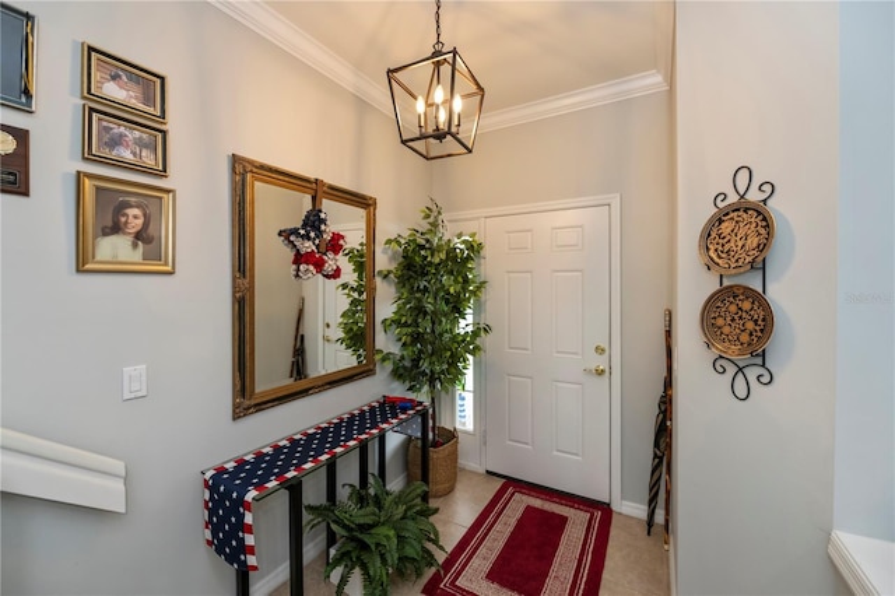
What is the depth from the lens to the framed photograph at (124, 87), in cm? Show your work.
Opposite edges: (81, 69), (167, 97)
Actual size parallel to the image plane ~ 31.6 cm
Size in pixels = sqrt((167 - 81)**2 + (97 - 69)**2) = 90 px
Focal length ~ 370 px
Distance = focal length * actual size / size in pixels = 370 * 31.6 / 90 = 129.9 cm
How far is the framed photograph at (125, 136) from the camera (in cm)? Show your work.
Opposite edges: (82, 130), (167, 150)
Actual size parallel to the image plane ~ 30.6 cm
Size in pixels = sqrt((167 - 82)**2 + (150 - 130)**2) = 87 px
Distance = focal length * actual size / size in pixels = 370 * 30.6 / 87 = 130.1 cm
